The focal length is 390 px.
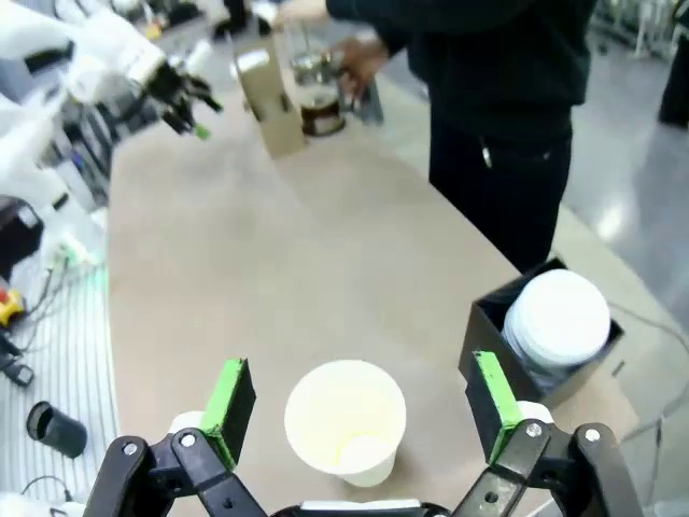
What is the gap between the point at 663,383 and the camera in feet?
3.684

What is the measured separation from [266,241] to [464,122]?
388 mm

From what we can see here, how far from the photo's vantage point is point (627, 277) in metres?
1.471

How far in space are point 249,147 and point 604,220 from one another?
1789mm

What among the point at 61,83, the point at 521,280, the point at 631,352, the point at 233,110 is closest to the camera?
the point at 521,280

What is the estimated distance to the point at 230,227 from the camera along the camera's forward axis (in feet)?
2.189

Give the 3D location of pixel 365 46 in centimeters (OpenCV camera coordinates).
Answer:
(4.1, -44.2, 70.4)

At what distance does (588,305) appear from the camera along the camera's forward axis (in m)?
0.302

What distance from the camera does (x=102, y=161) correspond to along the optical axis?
2260mm

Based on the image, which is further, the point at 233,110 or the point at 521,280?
the point at 233,110

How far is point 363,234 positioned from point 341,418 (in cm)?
32.6

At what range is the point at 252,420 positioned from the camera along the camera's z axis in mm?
442

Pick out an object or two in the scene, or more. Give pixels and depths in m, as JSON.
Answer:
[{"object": "cup", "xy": [345, 418], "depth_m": 0.350}]

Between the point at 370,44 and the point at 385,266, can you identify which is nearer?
the point at 385,266

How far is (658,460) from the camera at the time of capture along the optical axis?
37.19 inches

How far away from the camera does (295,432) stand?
0.275 meters

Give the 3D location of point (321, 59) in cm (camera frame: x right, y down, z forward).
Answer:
(-4.7, -40.5, 69.4)

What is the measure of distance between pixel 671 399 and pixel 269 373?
1.536 m
